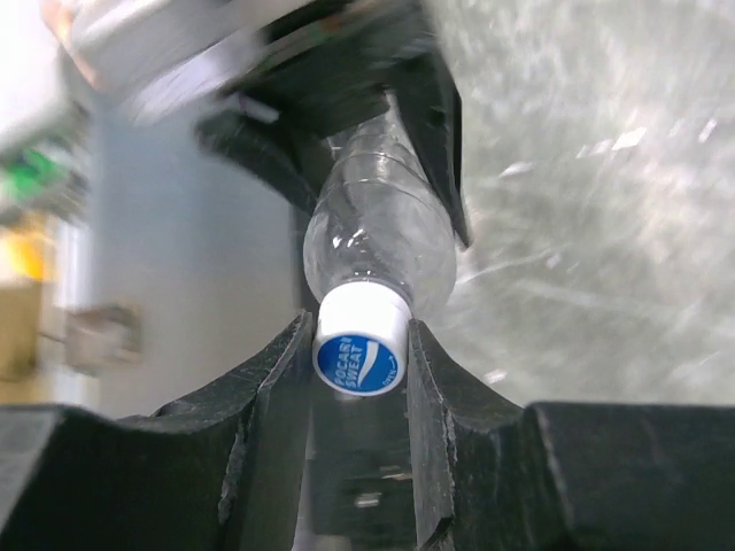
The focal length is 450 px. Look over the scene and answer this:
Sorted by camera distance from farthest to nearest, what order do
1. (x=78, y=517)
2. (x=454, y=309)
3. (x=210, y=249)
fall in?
(x=210, y=249) → (x=454, y=309) → (x=78, y=517)

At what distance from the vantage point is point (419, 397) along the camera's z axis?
0.09 metres

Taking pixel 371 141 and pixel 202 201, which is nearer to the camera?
pixel 371 141

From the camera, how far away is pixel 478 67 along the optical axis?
0.42 m

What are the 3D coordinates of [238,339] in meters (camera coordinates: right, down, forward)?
(-0.151, 0.073, 0.496)

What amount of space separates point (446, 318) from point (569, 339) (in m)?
0.10

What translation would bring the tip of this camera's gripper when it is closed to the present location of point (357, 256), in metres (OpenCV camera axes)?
(-0.001, -0.024, 0.008)

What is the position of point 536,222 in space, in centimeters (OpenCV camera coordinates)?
(13.4, -4.3, 37.6)

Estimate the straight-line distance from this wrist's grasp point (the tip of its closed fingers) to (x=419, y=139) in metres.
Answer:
0.08

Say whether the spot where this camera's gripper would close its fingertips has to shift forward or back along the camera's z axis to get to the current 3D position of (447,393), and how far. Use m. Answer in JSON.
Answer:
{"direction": "back", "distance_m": 0.065}

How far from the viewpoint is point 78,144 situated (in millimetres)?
695

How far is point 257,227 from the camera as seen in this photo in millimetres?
505

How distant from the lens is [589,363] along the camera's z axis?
0.34m

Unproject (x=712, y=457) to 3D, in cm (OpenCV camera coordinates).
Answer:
(2.3, 1.3, 3.1)

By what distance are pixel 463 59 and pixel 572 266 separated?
0.22 meters

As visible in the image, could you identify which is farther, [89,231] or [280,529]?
[89,231]

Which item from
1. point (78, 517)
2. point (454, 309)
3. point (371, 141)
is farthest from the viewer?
point (454, 309)

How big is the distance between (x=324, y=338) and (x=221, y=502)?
0.07 meters

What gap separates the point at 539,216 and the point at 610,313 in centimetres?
9.5

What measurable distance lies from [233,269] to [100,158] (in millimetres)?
331

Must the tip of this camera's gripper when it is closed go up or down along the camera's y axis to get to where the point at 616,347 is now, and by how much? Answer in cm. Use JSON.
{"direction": "down", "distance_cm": 3.7}

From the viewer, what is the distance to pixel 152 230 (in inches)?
23.12

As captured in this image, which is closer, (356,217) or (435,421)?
(435,421)

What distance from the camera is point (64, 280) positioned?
66.1cm

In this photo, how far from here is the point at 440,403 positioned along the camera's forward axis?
0.08 m

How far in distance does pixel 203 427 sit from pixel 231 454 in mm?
10

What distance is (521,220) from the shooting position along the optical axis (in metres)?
0.38
